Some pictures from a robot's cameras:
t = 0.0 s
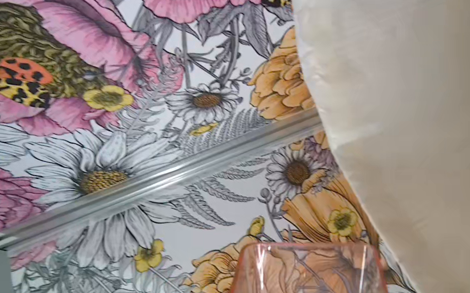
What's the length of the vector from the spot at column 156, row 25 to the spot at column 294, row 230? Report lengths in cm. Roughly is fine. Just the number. 42
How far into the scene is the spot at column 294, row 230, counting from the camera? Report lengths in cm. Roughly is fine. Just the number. 68
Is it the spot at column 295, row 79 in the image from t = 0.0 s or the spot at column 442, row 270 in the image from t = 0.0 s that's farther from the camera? spot at column 295, row 79 in the image from t = 0.0 s
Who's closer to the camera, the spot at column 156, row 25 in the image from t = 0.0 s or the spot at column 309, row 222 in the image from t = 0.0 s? spot at column 156, row 25 in the image from t = 0.0 s
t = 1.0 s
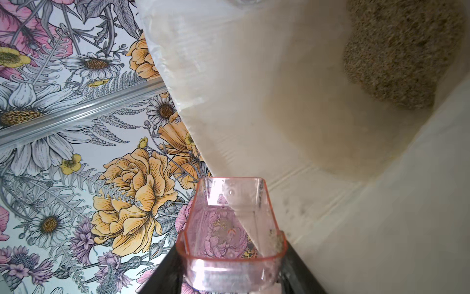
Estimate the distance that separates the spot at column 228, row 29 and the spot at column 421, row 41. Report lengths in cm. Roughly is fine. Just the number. 20
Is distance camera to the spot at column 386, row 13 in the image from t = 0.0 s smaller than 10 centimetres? nope
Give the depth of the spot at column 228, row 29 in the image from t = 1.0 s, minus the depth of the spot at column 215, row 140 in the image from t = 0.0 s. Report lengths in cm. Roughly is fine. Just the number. -55
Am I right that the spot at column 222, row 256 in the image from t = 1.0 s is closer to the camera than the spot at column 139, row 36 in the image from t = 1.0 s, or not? yep
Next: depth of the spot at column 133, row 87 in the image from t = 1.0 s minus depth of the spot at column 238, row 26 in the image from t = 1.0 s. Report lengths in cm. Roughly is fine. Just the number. 40
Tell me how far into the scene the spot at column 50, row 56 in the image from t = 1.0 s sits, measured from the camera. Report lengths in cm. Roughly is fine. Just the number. 36
